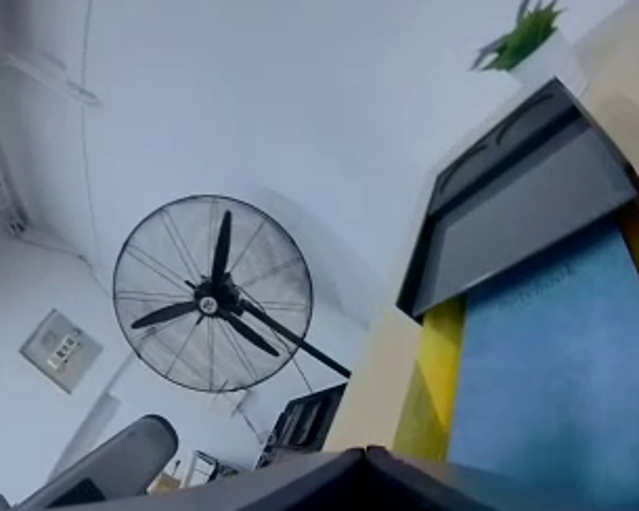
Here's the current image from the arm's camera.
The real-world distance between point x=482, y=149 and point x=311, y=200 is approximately 83.8 cm.
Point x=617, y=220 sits 14.2 cm from the camera.
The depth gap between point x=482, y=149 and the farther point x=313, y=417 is 180.4 cm.
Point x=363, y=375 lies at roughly 40.4 cm from the camera.
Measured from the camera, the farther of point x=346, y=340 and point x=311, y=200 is point x=346, y=340.
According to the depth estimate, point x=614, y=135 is 24.3 cm from the camera.
